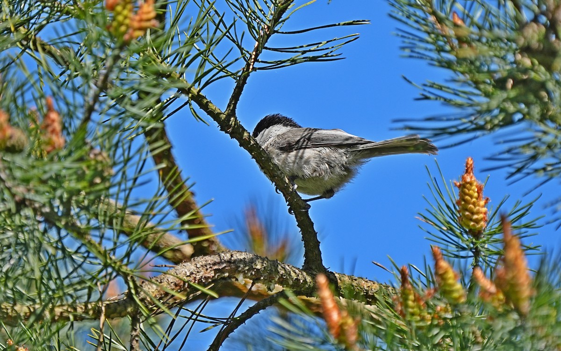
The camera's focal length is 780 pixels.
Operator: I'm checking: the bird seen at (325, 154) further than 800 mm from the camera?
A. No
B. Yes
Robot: A.
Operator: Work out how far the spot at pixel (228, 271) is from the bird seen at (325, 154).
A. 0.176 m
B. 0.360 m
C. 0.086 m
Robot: A.
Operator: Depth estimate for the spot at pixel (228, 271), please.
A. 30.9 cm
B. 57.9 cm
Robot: A.
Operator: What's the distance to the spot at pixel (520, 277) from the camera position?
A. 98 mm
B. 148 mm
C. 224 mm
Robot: C.
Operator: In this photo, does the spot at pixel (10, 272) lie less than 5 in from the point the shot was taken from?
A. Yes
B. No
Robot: B.
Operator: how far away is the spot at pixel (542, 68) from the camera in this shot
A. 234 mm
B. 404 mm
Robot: A.
